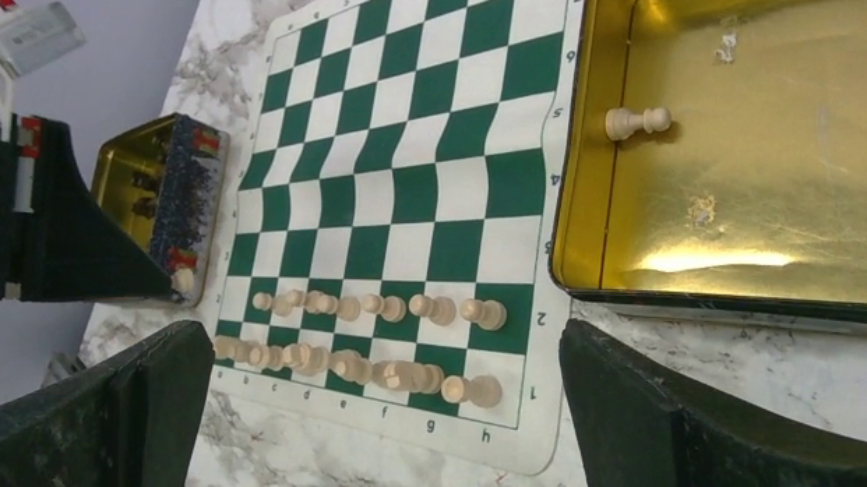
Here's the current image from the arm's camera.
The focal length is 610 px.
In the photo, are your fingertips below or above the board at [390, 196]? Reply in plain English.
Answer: The fingertips appear below the board at [390, 196] in the photo.
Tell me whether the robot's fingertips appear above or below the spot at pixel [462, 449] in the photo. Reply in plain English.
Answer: In the photo, the robot's fingertips are above the spot at pixel [462, 449].
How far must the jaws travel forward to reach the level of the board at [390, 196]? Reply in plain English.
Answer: Along the gripper's pointing direction, the board at [390, 196] lies ahead of the fingertips by 20.7 centimetres.
